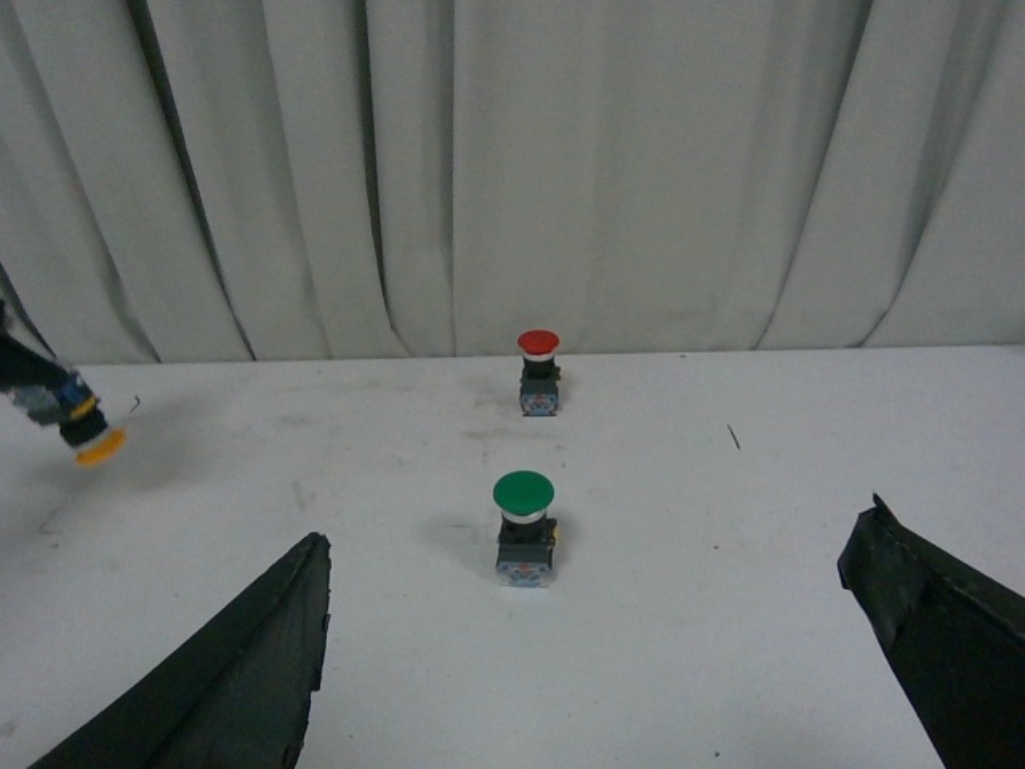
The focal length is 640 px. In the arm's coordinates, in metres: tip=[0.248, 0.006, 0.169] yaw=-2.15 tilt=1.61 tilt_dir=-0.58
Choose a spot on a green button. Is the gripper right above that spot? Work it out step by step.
Green button: pixel (524, 492)
Spot straight below the gripper: below the image
Gap right in the image ≈ -0.006 m
Gap up in the image ≈ 0.243 m
Image right, in the arm's axes = (cos(yaw), sin(yaw)) = (cos(-2.15), sin(-2.15)) = (-0.547, -0.837)
Image up, in the arm's axes = (-sin(yaw), cos(yaw)) = (0.837, -0.547)
Move = gap right · image right + gap up · image up = -0.006 · (-0.547, -0.837) + 0.243 · (0.837, -0.547) = (0.207, -0.128) m
Target = tip + move = (0.248, 0.006) + (0.207, -0.128) = (0.455, -0.122) m
Distance to move = √(0.207² + (-0.128)²) = 0.243 m
Lined up (within 0.02 m)? 0.243 ≥ 0.02, so no
